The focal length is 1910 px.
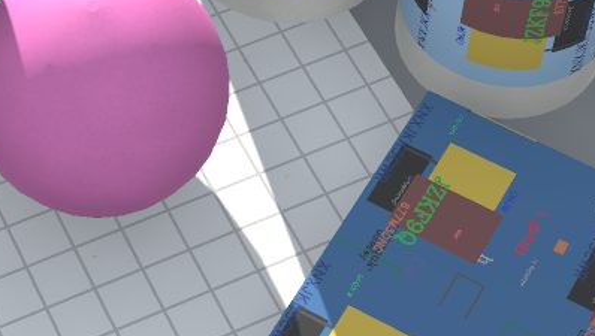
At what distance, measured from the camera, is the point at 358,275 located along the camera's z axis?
48.6 cm

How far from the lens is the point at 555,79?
51.8 centimetres

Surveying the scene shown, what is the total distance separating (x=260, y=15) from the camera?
1.773 feet

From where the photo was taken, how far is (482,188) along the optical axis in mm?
502

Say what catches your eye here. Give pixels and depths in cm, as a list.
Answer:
- ball (97, 85): 45.3 cm

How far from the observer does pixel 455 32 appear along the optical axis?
0.51 meters

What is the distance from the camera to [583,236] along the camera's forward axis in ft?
1.62

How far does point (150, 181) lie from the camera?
468 mm

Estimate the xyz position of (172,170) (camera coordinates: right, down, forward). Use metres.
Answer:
(-0.031, 0.001, 0.470)

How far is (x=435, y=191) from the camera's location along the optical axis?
50.1 cm

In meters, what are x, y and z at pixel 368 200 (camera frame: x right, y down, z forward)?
(0.018, 0.009, 0.498)
